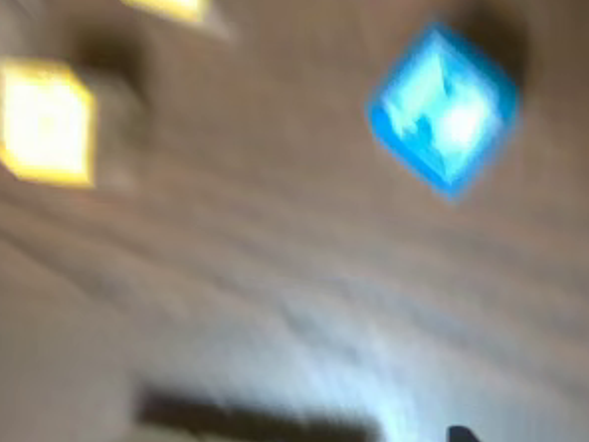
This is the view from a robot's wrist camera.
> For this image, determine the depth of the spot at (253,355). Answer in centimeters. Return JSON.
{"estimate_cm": 23}
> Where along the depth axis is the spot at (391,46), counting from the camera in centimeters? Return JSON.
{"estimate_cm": 20}
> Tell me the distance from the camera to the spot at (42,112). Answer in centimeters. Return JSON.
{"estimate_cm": 21}
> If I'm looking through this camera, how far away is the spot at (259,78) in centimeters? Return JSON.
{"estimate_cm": 22}
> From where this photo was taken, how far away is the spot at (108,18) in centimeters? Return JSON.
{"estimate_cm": 23}
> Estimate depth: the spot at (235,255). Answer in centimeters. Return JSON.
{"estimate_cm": 22}
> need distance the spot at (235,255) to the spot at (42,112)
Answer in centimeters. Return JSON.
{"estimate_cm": 7}
